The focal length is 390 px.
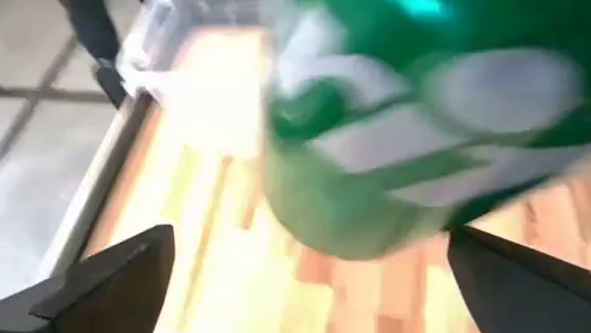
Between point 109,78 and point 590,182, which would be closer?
point 590,182

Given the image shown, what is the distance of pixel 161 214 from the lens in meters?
0.440

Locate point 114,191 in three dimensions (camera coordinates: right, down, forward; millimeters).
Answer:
(-221, 31, 467)

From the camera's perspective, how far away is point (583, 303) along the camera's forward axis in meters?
0.066

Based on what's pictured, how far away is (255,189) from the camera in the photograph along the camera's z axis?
442mm

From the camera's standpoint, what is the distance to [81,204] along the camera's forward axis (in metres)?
0.453

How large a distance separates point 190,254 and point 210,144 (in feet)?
0.468

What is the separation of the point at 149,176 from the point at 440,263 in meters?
0.343

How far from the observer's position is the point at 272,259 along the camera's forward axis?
396 mm

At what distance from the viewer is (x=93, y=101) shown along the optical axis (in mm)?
1829

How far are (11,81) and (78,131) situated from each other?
648 millimetres

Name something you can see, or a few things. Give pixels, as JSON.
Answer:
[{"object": "can", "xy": [436, 114]}]

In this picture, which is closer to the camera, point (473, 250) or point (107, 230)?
point (473, 250)

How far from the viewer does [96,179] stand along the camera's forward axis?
0.470 meters

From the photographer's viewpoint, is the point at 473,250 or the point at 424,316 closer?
the point at 473,250

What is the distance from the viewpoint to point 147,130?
0.514 meters

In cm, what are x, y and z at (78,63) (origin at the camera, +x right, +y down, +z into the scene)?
(-113.9, -54.2, 200.7)

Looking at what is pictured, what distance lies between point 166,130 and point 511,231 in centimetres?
41.6
